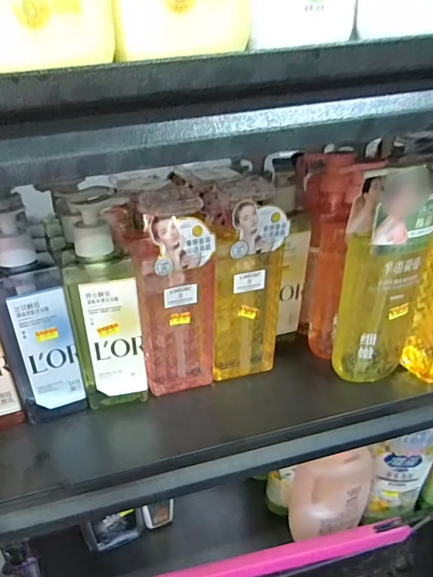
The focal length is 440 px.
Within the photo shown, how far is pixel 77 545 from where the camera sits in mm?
638

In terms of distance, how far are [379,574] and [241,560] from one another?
21.7cm

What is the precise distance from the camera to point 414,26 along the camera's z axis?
374 mm

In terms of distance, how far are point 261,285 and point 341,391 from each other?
0.17 metres

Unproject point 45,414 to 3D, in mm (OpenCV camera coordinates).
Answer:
(-186, 138, 435)

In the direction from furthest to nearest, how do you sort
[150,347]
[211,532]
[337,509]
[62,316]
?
[211,532], [337,509], [150,347], [62,316]

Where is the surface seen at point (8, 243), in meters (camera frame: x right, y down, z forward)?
(-0.187, -0.037, 0.382)

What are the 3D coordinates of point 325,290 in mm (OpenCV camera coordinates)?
(118, 10, 519)

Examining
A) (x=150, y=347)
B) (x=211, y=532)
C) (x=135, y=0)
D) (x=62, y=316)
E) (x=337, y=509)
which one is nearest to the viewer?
(x=135, y=0)

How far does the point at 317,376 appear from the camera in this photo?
529 millimetres

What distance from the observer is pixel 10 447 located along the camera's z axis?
0.41 m

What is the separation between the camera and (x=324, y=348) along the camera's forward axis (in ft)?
1.80

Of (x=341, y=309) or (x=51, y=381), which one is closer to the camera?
(x=51, y=381)

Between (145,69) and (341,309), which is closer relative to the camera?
(145,69)

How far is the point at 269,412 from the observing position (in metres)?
0.49

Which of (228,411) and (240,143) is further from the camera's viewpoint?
(228,411)

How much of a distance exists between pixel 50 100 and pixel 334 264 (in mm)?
337

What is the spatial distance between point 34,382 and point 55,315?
0.248 feet

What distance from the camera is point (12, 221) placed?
383mm

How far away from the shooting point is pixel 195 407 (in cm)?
47.6

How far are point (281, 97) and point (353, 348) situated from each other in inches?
10.92

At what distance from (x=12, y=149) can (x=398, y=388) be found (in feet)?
1.49

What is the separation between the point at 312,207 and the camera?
561 mm
